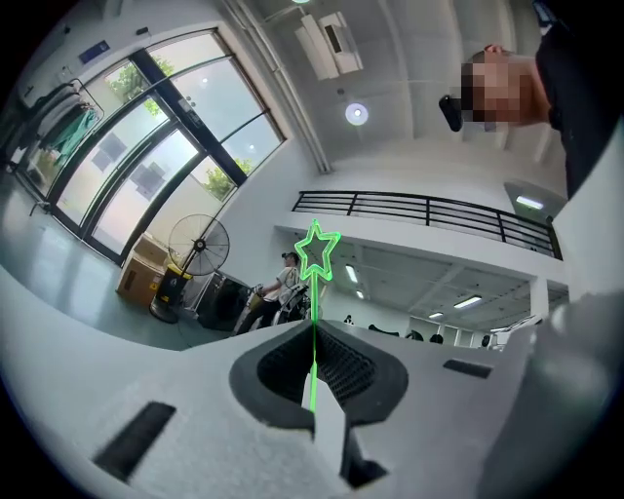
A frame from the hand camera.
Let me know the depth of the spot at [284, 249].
approximately 162.1 in

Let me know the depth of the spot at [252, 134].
approximately 110.0 in

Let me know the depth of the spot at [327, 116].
approximately 145.1 in

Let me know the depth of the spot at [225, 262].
approximately 107.4 in

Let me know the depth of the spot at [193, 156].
approximately 77.7 in

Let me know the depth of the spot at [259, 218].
approximately 128.1 in

